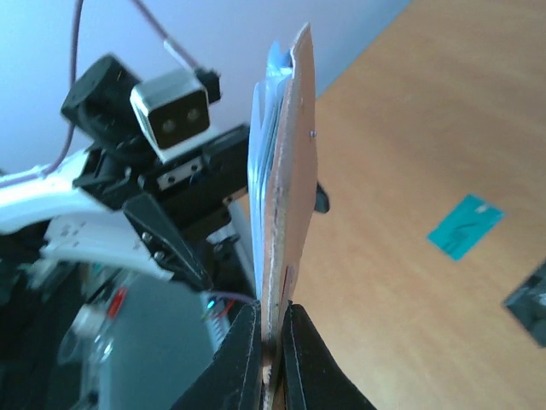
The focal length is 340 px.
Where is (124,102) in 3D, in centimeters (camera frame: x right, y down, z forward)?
(-11.9, -8.1, 27.2)

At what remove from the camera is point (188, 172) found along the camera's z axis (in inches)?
10.28

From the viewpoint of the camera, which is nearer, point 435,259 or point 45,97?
point 435,259

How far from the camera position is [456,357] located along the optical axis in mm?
382

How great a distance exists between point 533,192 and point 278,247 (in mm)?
451

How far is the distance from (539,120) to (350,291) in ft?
1.130

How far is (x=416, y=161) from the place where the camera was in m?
0.530

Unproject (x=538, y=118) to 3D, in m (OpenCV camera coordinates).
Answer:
(0.356, -0.112, 0.441)

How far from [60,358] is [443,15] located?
110.6 centimetres

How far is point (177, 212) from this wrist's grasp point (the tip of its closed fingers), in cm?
19.1

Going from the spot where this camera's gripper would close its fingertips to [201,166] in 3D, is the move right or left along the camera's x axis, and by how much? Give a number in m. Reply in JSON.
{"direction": "left", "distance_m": 0.055}

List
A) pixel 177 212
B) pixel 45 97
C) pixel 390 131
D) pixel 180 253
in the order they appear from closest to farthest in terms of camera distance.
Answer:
pixel 180 253, pixel 177 212, pixel 390 131, pixel 45 97

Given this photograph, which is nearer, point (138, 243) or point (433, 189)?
point (433, 189)

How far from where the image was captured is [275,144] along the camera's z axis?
94 mm

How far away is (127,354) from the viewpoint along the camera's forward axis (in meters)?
0.791

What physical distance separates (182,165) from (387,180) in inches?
15.34

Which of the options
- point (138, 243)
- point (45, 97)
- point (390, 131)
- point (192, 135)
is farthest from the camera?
point (45, 97)

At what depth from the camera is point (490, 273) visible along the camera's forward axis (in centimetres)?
39.7

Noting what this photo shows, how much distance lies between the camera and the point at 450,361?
38.5cm

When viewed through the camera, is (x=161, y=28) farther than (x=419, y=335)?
Yes

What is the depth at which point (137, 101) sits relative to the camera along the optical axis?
202 mm

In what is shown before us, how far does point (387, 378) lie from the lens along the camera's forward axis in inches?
16.49

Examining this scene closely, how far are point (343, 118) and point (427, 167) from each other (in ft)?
0.741

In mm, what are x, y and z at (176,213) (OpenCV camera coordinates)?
(-76, 8, 269)

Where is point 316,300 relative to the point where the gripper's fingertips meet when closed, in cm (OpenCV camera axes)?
(7.3, 12.2, 43.9)

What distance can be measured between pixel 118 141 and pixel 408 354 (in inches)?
16.13

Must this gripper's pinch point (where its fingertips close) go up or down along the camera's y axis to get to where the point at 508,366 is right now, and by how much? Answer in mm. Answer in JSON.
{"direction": "down", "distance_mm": 139}
